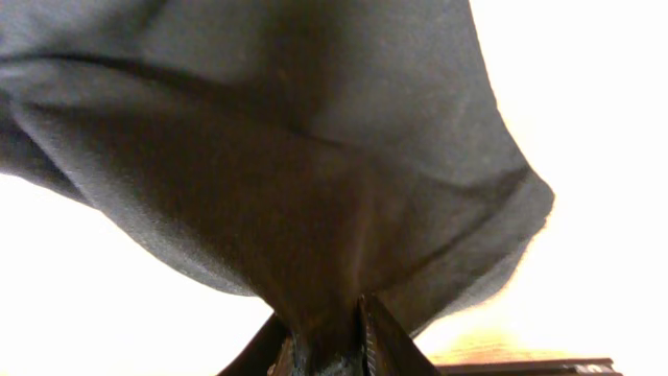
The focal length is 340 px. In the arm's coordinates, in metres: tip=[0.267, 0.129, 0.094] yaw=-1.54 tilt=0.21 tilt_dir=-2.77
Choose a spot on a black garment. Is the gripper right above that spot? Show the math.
Black garment: pixel (275, 131)
Where the gripper would land: (317, 136)
Offset right in the image ≈ -0.023 m
Offset up in the image ≈ 0.004 m
Image right, in the arm's axes = (cos(yaw), sin(yaw)) = (cos(-1.54), sin(-1.54)) = (0.031, -1.000)
Image up, in the arm's axes = (-sin(yaw), cos(yaw)) = (1.000, 0.031)
Move = offset right * image right + offset up * image up = -0.023 * (0.031, -1.000) + 0.004 * (1.000, 0.031) = (0.003, 0.023) m
New position = tip + move = (0.267, 0.129) + (0.003, 0.023) = (0.270, 0.152) m
Length of the move = sqrt(0.003^2 + 0.023^2) = 0.023 m
Lined up (within 0.02 m)? 0.023 >= 0.02, so no
